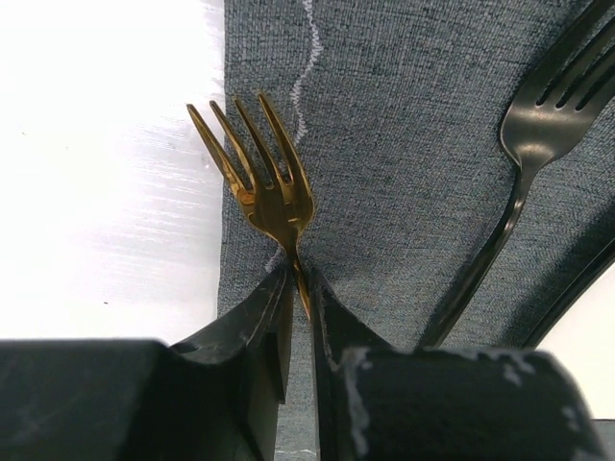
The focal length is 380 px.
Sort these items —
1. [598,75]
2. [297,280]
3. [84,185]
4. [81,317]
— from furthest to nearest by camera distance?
1. [81,317]
2. [297,280]
3. [84,185]
4. [598,75]

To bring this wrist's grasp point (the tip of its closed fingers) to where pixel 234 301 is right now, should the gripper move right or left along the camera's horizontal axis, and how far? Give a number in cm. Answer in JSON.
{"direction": "left", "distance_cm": 2.8}

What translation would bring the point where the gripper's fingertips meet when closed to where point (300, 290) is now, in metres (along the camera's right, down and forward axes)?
(0.000, 0.006, 0.000)

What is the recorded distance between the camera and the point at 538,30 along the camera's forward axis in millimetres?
93

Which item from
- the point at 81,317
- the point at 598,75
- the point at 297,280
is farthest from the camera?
the point at 81,317

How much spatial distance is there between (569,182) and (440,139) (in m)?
0.05

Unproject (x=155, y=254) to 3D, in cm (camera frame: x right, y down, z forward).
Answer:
(-5.9, 0.8, 14.2)

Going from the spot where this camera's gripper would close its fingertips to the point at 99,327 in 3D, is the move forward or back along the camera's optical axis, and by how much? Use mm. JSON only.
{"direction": "forward", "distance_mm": 24}

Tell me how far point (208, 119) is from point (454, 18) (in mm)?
69

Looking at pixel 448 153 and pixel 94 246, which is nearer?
pixel 448 153

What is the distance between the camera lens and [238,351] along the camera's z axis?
0.07m

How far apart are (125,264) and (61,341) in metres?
0.12

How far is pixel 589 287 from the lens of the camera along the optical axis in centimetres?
14.5

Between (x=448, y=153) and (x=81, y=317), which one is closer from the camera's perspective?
(x=448, y=153)

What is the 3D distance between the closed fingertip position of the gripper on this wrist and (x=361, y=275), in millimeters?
25

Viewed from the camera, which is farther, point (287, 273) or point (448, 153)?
point (287, 273)

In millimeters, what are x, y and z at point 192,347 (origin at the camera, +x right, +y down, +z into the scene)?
(-23, 22, 72)

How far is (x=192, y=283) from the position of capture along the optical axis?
0.15 m

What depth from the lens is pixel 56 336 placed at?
17.8cm

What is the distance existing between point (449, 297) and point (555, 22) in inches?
4.12

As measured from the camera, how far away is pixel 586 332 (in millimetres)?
166

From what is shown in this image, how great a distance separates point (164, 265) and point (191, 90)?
0.07 m

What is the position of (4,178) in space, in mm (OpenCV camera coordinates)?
(-99, -18, 119)

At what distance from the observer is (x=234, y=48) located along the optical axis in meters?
0.09

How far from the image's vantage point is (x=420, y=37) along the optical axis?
9.4 centimetres

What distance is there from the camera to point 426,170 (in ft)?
0.39
